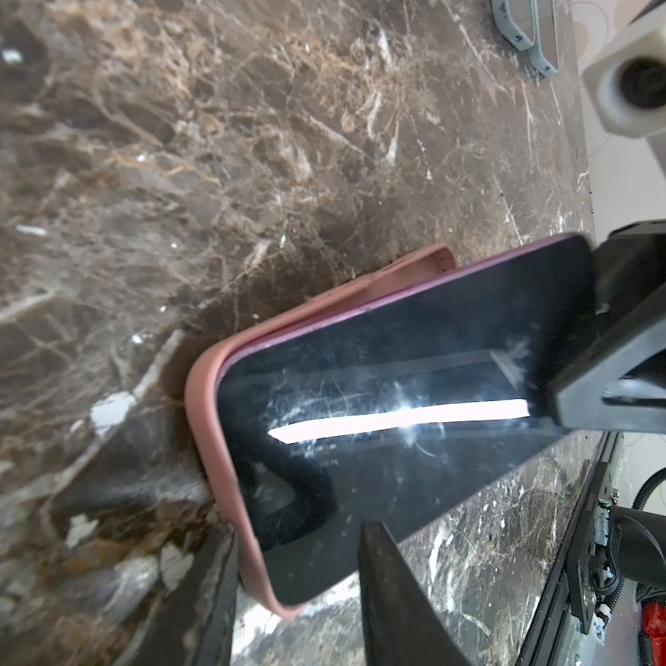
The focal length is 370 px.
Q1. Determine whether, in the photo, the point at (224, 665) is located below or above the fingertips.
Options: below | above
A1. below

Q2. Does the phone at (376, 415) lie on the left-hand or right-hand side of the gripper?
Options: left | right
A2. right

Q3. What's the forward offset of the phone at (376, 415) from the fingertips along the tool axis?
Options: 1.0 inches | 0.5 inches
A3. 1.0 inches

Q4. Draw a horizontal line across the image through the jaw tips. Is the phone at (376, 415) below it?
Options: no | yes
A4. no

